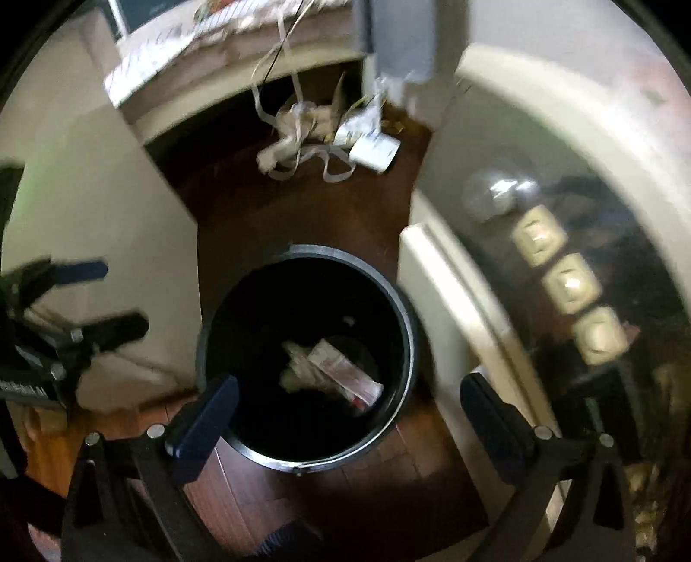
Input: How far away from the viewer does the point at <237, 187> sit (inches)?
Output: Around 29.5 inches.
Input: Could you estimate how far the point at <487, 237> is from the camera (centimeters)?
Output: Around 14.9 centimeters.
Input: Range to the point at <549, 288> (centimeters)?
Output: Around 11.4 centimeters.
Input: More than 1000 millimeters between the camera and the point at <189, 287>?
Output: No.
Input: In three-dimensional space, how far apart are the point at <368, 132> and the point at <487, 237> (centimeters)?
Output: Around 74.3 centimeters.
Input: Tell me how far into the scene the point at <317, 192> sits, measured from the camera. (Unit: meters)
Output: Around 0.690 meters.
